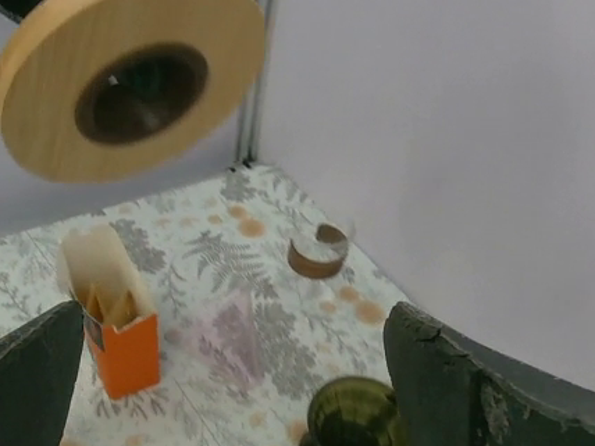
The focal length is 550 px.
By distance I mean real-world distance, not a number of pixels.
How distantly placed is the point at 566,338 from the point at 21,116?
1.872 feet

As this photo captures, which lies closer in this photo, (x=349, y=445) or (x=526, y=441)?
(x=526, y=441)

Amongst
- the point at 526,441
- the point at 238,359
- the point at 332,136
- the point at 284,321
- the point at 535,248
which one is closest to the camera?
the point at 526,441

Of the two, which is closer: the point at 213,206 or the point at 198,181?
the point at 213,206

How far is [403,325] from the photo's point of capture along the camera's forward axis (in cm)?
13.5

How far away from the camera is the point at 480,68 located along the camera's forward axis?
0.584 meters

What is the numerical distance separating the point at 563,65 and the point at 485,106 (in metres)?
0.087

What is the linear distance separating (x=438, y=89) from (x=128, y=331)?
16.64 inches

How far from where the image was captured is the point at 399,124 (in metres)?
0.691

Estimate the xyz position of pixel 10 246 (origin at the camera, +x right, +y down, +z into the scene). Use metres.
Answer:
(-0.390, 0.031, 0.702)

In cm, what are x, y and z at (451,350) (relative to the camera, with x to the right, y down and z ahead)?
(3.0, 2.5, 10.9)

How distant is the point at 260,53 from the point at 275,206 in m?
0.617

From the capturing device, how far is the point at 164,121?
0.815 feet

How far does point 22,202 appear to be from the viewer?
30.21 inches

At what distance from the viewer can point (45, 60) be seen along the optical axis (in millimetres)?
180

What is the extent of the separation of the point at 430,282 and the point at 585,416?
0.664 m

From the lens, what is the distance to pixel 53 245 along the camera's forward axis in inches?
28.22

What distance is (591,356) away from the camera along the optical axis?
57.1 cm

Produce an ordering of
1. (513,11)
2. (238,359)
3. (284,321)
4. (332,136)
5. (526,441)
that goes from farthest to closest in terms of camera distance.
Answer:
(332,136)
(284,321)
(238,359)
(513,11)
(526,441)

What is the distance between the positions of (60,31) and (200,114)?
0.281ft

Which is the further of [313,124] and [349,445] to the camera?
[313,124]

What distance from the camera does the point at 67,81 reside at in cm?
19.3

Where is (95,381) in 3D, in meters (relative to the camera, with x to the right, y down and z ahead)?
(-0.224, 0.176, 0.575)
